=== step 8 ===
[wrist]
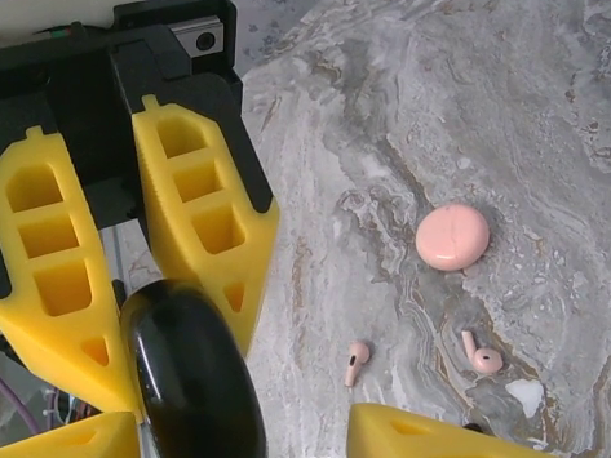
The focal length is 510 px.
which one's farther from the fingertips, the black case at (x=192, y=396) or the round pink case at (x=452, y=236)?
the round pink case
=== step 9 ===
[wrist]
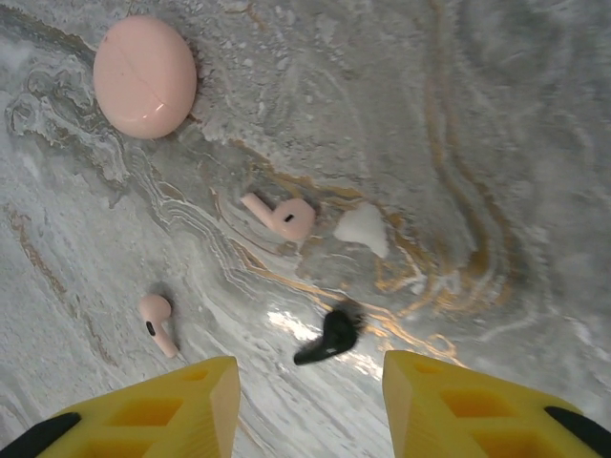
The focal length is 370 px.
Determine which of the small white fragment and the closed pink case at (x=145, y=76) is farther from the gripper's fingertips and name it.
the closed pink case
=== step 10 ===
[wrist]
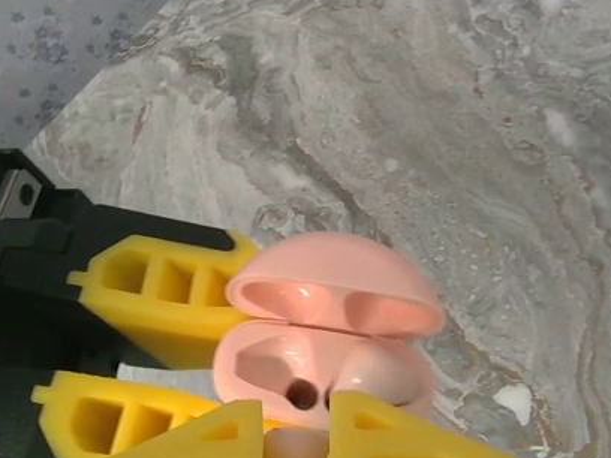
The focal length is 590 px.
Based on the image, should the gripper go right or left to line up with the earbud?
right
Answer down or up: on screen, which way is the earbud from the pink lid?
down
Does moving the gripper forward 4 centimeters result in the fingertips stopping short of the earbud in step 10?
no
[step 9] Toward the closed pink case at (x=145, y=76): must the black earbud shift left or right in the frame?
left
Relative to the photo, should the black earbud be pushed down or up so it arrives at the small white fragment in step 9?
up
